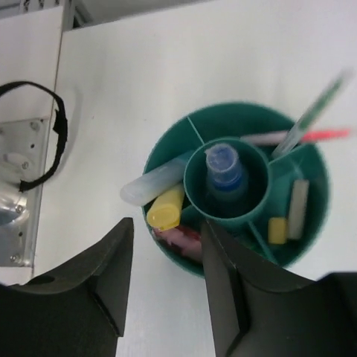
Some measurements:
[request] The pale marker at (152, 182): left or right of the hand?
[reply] left
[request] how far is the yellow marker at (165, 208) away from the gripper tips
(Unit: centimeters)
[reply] approximately 6.4 cm
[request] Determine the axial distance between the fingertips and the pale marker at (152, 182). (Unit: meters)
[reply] approximately 0.074 m
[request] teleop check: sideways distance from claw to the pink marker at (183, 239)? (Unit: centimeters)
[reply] 1.2 cm to the right
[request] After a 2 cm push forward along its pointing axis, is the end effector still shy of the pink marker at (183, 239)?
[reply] yes
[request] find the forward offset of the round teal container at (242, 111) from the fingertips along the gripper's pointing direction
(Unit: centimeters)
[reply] approximately 13.8 cm
